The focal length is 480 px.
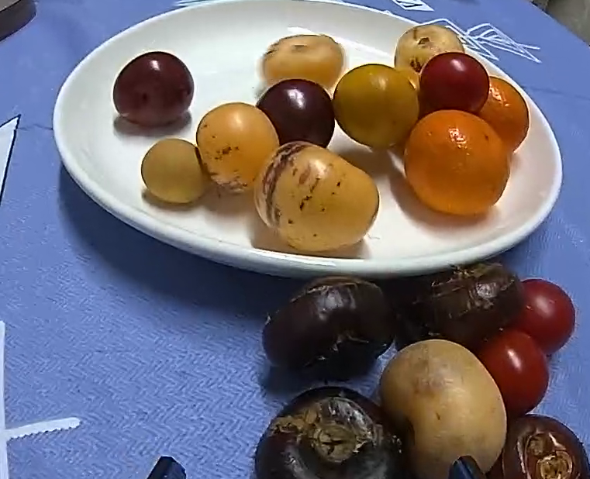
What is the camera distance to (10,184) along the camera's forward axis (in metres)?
0.222

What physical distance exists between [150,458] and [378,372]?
8.2 cm

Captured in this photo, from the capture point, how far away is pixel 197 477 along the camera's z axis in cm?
13.1

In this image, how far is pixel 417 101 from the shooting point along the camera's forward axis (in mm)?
204

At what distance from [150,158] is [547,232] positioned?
7.65 inches

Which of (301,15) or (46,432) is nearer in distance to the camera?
(46,432)

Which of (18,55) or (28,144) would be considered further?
(18,55)

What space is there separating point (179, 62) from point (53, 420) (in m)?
0.174

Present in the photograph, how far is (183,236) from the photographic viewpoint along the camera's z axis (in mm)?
150

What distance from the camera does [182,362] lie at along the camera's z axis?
15.9 centimetres

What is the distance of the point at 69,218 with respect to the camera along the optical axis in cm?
20.5

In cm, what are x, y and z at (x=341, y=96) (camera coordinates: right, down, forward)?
(1.9, -6.3, 20.1)

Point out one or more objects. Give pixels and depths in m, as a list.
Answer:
- pale yellow fruit [443,409]: 0.115 m
- white plate [542,202]: 0.188 m
- dark round fruit [332,462]: 0.118 m
- blue tablecloth [162,357]: 0.159 m

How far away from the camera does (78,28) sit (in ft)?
1.221

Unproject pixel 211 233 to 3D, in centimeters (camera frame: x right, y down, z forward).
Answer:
(-3.3, -0.3, 18.9)

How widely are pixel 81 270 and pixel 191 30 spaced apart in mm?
188

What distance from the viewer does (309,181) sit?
0.517ft

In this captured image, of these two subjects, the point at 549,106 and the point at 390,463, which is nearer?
the point at 390,463
